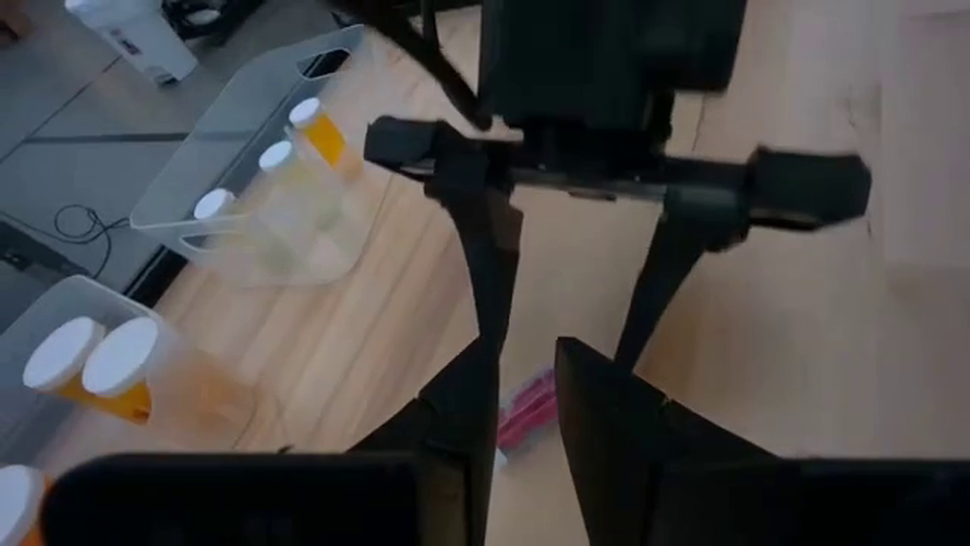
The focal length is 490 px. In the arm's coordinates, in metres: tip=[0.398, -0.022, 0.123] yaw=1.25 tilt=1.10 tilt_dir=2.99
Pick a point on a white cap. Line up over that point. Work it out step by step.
White cap: at (55, 363)
Going straight down, the gripper lands at: (610, 520)
Offset right in the picture ~ -0.286 m
Offset up in the picture ~ 0.085 m
Picture right, in the arm's axes = (cos(yaw), sin(yaw)) = (cos(1.25), sin(1.25)) = (0.315, 0.949)
Picture up, in the arm's axes = (-sin(yaw), cos(yaw)) = (-0.949, 0.315)
Move = offset right * picture right + offset up * picture up = -0.286 * (0.315, 0.949) + 0.085 * (-0.949, 0.315) = (-0.171, -0.245) m
Target = tip + move = (0.398, -0.022) + (-0.171, -0.245) = (0.227, -0.267) m
Length of the move = sqrt((-0.171)**2 + (-0.245)**2) = 0.299 m
Lined up already (within 0.02 m)? 0.299 >= 0.02, so no
